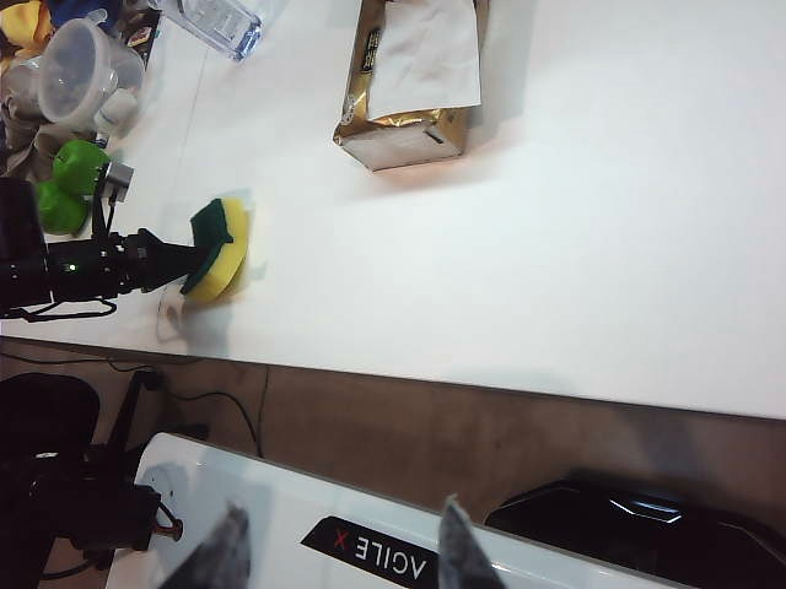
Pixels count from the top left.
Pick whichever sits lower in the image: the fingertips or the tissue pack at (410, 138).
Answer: The fingertips
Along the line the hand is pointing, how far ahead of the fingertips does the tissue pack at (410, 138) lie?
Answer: 362 millimetres
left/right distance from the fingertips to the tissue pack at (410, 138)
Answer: Right by 10 millimetres
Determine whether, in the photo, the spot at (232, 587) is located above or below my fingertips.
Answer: Below
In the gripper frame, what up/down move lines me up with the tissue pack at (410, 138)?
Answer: Down by 40 millimetres
